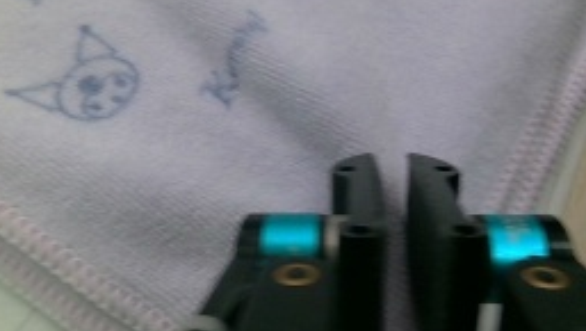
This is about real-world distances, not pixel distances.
* **range the point at (229, 124) to the point at (404, 236):** 1.9 inches
* **the point at (144, 263) vs the point at (388, 92) closest:** the point at (144, 263)
* **the point at (404, 236) observed depth:** 3.9 inches
* **depth at the point at (14, 12):** 5.0 inches
* **the point at (144, 263)–the point at (388, 92) distance:** 2.8 inches
* **distance from camera to the point at (288, 135):** 4.5 inches
* **the point at (21, 316) → the point at (288, 135) length:** 2.8 inches
